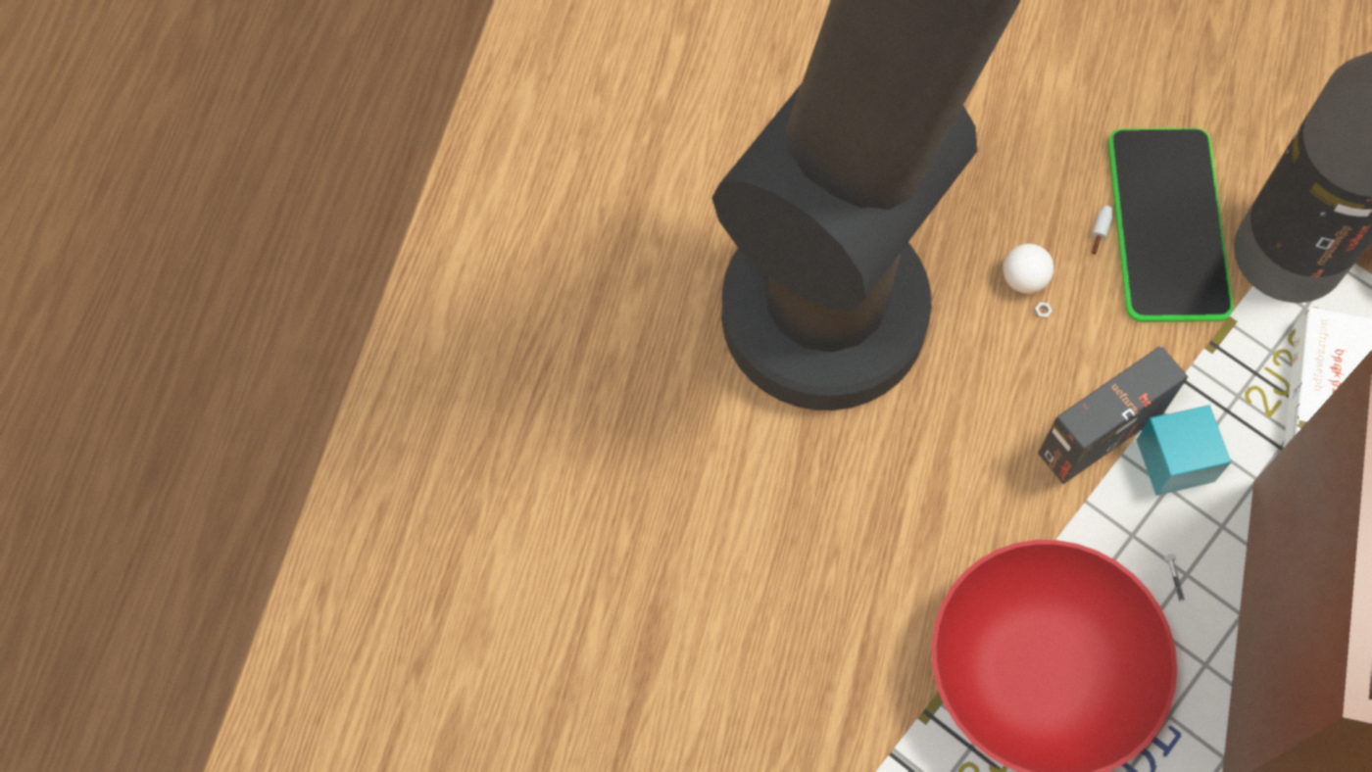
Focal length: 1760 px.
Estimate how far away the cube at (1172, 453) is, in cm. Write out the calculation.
Actual span ≈ 4.9 cm
Endpoints: (1145, 463), (1221, 436)
Apparent span = √((1221 - 1145)² + (463 - 436)²) = 81 px
Distance from the camera = focal length × actual span / apparent span = 1760 × 4.9 / 81 = 106.5 cm
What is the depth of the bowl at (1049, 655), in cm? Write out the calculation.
Actual span ≈ 14.4 cm
Endpoints: (932, 655), (1175, 655)
Apparent span = 1175 - 932 = 243 px
Distance from the camera = focal length × actual span / apparent span = 1760 × 14.4 / 243 = 104.3 cm
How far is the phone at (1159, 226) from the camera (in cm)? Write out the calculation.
Actual span ≈ 7.1 cm
Endpoints: (1117, 231), (1221, 219)
Apparent span = √((1221 - 1117)² + (231 - 219)²) = 105 px
Distance from the camera = focal length × actual span / apparent span = 1760 × 7.1 / 105 = 119.0 cm
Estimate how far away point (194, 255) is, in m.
2.238
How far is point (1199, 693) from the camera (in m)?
1.079
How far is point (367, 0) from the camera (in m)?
2.379
